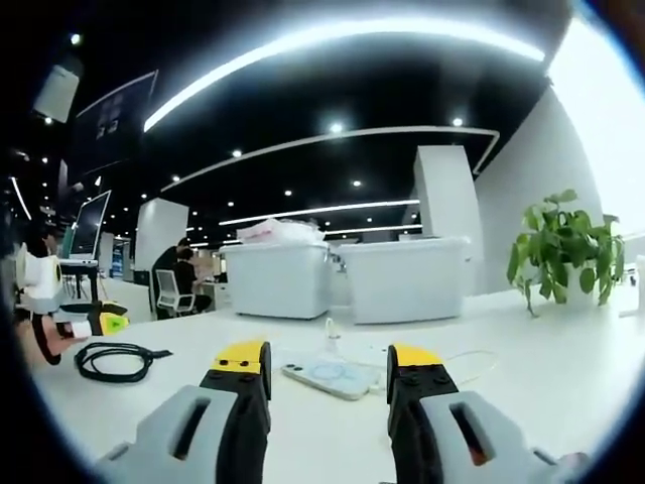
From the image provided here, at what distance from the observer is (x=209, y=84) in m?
1.321

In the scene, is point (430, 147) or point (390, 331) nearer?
point (390, 331)

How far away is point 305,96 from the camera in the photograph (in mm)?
2148

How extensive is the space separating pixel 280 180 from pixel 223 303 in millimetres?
2731

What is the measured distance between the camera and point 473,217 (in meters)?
2.416

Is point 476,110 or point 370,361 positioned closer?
point 370,361

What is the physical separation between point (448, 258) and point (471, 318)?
0.196 metres

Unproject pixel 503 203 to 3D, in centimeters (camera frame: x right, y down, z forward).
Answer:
(281.8, -65.9, 267.4)

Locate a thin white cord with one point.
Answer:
(459,360)

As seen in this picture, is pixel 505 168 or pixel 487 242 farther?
pixel 487 242

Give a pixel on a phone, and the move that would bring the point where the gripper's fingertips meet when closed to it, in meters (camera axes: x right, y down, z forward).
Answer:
(327, 376), offset (-0.021, 0.141, 0.141)

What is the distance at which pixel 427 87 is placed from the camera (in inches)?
73.36

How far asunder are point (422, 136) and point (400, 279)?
3146 mm

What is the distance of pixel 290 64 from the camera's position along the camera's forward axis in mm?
1628

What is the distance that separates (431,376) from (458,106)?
318.3cm

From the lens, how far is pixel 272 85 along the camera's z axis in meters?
1.901

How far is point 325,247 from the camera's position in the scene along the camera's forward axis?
29.67 inches

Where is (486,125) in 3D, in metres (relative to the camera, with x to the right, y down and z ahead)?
(2.310, -1.780, 2.244)

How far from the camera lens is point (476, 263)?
7.660 feet
